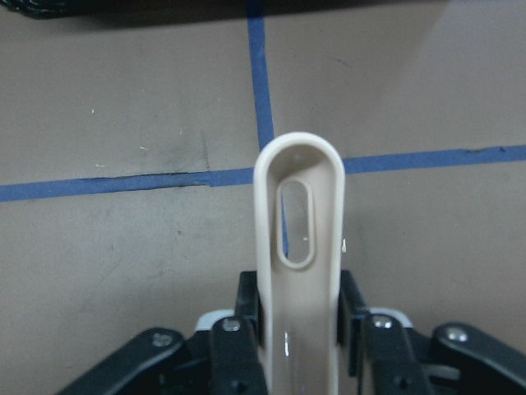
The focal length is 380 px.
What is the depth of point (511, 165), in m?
0.236
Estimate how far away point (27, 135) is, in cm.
23.9
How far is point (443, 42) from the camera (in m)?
0.250
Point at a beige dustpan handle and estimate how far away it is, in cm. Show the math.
Position in the image: (298, 290)
Edge pixels: (257, 263), (339, 263)
Size in the image = 339 − 257 = 82 px
Physical size ≈ 3.1 cm
Depth = focal length × physical size ÷ size in the image = 380 × 3.1 ÷ 82 = 14.4 cm
